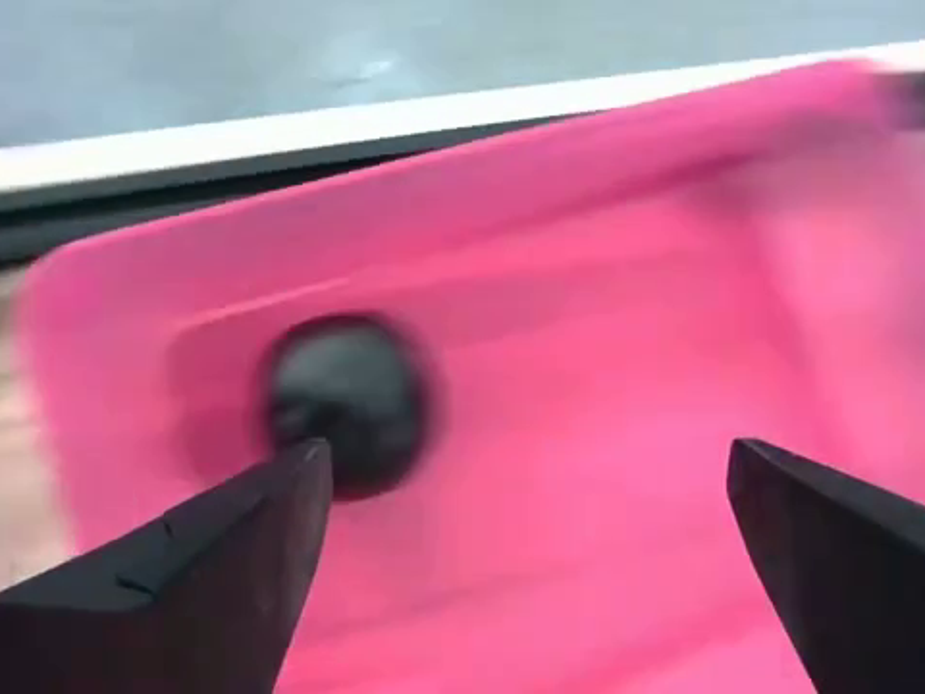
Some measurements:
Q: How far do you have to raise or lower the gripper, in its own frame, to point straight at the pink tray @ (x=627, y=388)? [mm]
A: The up/down move of the end effector in its own frame that lines it up with the pink tray @ (x=627, y=388) is 36 millimetres down.
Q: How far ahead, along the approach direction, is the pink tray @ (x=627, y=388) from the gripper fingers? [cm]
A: 11.7 centimetres along the approach axis.
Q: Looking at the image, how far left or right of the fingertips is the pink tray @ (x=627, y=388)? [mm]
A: Roughly 45 millimetres to the right for the pink tray @ (x=627, y=388).
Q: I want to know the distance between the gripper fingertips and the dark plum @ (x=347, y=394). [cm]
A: About 7.1 centimetres from the dark plum @ (x=347, y=394).
